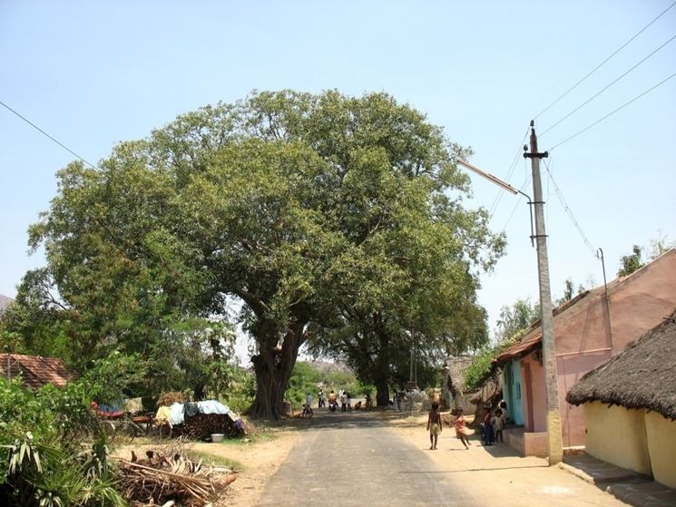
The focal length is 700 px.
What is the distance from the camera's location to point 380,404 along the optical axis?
173 feet

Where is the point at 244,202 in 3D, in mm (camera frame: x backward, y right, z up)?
(-28562, -3788, 2059)

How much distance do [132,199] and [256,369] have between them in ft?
37.0

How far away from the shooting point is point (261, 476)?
16047mm

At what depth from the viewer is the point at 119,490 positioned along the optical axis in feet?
38.0

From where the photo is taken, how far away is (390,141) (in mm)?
33969

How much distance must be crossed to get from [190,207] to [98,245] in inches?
159

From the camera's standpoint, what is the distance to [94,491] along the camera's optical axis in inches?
416

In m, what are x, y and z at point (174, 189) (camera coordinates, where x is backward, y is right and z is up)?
(-32.22, -7.47, 2.95)

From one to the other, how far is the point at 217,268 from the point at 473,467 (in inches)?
706

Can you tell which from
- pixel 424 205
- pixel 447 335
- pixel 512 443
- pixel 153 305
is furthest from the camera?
pixel 447 335

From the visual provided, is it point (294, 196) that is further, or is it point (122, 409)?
point (294, 196)

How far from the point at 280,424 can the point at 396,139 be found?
1474 centimetres

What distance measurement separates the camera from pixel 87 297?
2623cm

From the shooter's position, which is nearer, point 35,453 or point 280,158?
point 35,453

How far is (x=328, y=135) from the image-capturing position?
3341 centimetres

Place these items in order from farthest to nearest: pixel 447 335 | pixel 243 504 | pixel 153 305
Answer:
pixel 447 335 → pixel 153 305 → pixel 243 504

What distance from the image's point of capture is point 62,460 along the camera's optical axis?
10.5 m

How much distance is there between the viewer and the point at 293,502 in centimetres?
1241

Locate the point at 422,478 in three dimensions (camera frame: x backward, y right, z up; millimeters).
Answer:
(-14922, 1787, -4765)

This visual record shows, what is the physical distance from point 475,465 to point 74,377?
15.3m

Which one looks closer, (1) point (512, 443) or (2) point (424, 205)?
(1) point (512, 443)

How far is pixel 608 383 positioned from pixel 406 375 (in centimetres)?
3912
